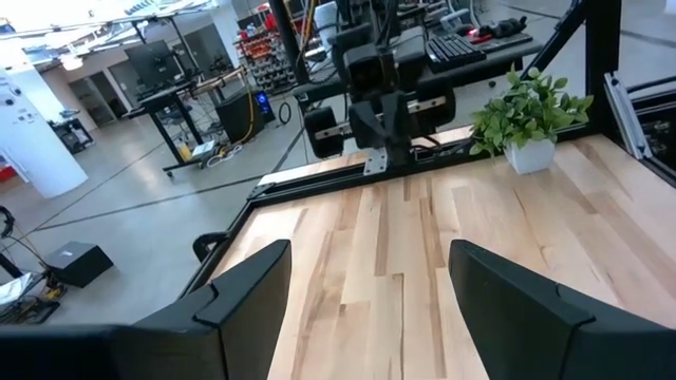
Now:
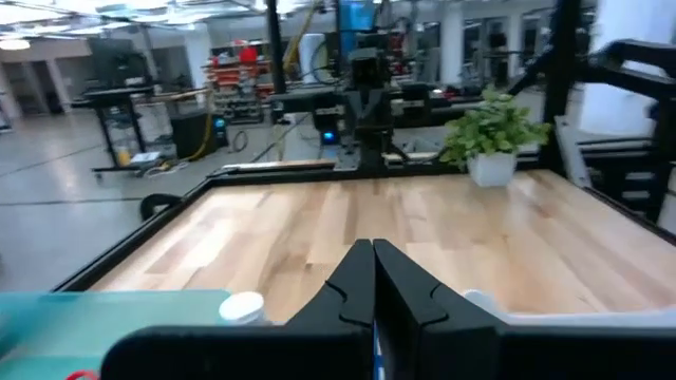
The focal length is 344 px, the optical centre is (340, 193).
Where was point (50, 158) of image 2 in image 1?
[130, 162]
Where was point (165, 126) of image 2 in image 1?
[213, 113]
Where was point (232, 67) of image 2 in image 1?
[261, 37]
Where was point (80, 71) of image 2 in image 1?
[131, 73]
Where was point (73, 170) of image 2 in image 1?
[150, 170]
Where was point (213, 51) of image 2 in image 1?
[240, 23]
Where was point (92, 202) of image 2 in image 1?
[172, 199]
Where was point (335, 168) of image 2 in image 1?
[365, 171]
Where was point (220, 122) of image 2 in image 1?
[262, 98]
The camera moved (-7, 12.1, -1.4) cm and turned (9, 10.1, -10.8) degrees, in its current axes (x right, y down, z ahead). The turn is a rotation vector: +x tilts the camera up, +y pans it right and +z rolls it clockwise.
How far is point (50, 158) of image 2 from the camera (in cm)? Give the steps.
Match in image 1: (130, 162)
Lens distortion: small
Without the rotation = (130, 162) rotated by (-9, -10.1, 10.8) degrees = (45, 166)
Parallax in y = 166 - 158 = 8 px, too small to triangulate
Estimated depth ~ 475.8 cm
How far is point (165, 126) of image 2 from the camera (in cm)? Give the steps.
Match in image 1: (213, 113)
Lens distortion: small
Without the rotation = (213, 113) rotated by (-9, -10.1, 10.8) degrees = (158, 135)
Parallax in y = 135 - 126 = 9 px, too small to triangulate
Estimated depth ~ 491.4 cm
